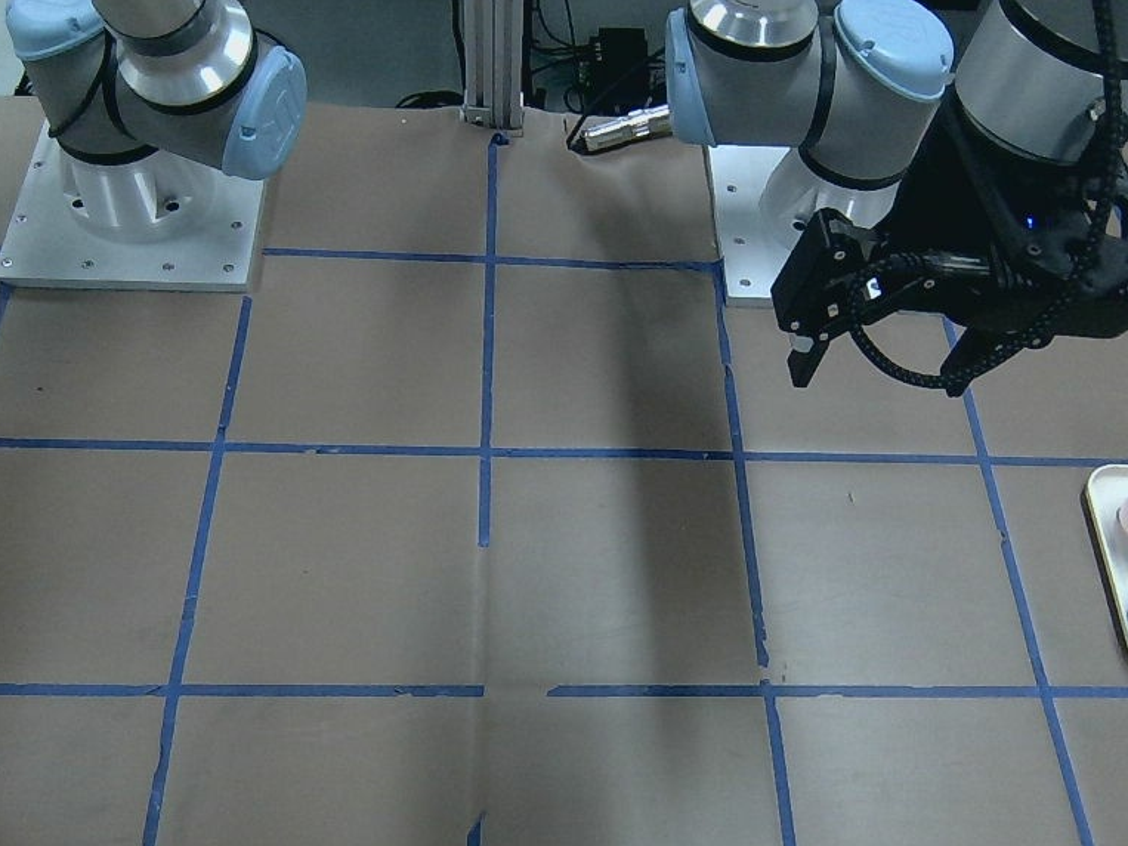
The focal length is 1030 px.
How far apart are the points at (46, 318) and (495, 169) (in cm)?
49.8
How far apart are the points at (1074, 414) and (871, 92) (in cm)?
37.5
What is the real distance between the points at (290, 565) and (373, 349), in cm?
25.1
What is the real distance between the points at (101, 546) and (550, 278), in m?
0.51
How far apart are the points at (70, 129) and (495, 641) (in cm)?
62.7
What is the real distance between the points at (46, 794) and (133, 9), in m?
0.60
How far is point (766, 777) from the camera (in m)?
0.83
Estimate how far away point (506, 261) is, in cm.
108.9
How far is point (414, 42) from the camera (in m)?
2.31
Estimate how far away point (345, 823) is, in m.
0.79
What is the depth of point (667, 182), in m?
1.16
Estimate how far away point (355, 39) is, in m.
2.31
